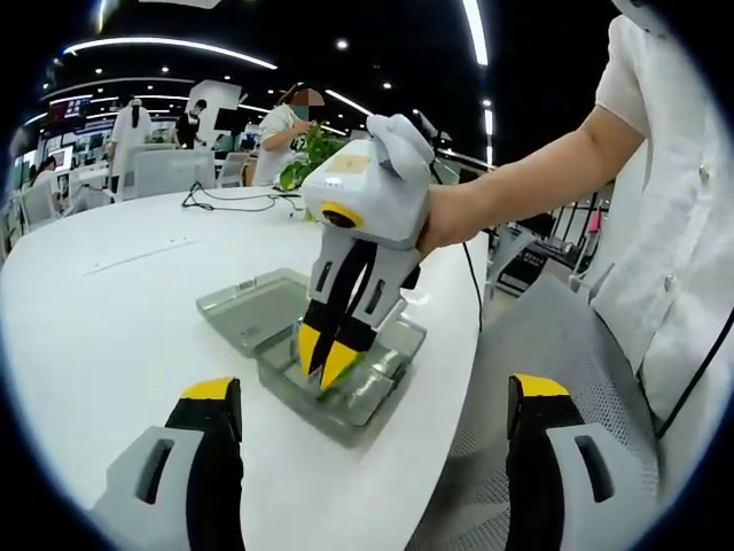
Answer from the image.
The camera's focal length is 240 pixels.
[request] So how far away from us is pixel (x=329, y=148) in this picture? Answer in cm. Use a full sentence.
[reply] From where the picture was taken, pixel (x=329, y=148) is about 65.2 cm away.
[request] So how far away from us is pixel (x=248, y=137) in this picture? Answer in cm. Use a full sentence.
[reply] From where the picture was taken, pixel (x=248, y=137) is about 407.2 cm away.
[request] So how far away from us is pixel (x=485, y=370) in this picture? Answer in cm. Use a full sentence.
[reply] From where the picture was taken, pixel (x=485, y=370) is about 29.5 cm away.
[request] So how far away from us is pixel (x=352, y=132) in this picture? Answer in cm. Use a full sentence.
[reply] From where the picture was taken, pixel (x=352, y=132) is about 490.2 cm away.
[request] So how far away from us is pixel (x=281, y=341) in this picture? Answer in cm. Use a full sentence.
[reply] From where the picture was taken, pixel (x=281, y=341) is about 22.2 cm away.
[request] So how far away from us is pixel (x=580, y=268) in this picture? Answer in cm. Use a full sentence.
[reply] From where the picture was taken, pixel (x=580, y=268) is about 212.2 cm away.
